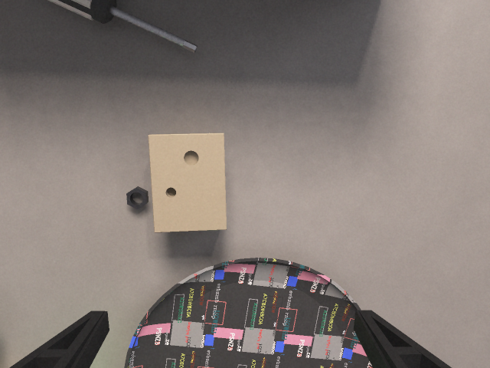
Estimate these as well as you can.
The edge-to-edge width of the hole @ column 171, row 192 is 7 mm.
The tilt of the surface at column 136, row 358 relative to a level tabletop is 31°.
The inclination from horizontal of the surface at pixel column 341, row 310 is 23°.
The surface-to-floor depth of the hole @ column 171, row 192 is 7 mm.
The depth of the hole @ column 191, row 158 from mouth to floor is 5 mm.
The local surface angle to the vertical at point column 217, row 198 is 90°.
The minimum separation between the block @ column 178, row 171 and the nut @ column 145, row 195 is 12 mm.
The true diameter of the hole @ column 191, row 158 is 11 mm.
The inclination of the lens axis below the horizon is 80°.
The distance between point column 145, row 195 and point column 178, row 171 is 56 mm.
